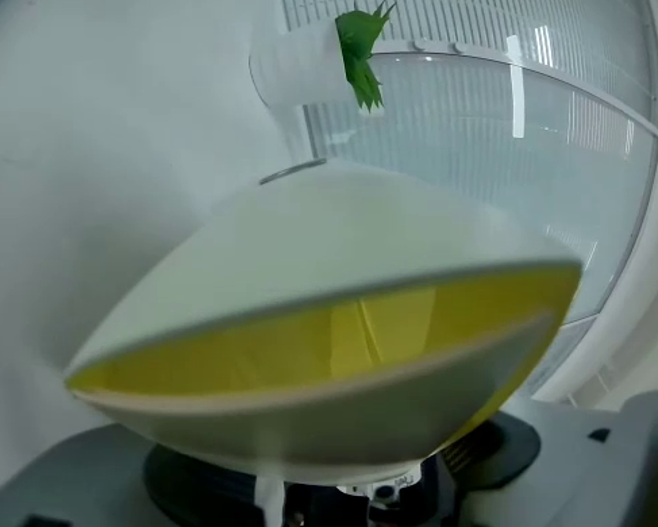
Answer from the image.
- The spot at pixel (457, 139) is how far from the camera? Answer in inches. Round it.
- 16 inches
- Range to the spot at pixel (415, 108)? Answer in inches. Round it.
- 15 inches
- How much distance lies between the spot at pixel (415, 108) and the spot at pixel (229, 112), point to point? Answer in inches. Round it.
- 17 inches
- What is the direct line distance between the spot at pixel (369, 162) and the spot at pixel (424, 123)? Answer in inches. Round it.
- 6 inches
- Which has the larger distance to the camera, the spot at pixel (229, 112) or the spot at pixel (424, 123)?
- the spot at pixel (424, 123)
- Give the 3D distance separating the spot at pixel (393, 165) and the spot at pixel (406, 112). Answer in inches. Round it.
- 5 inches
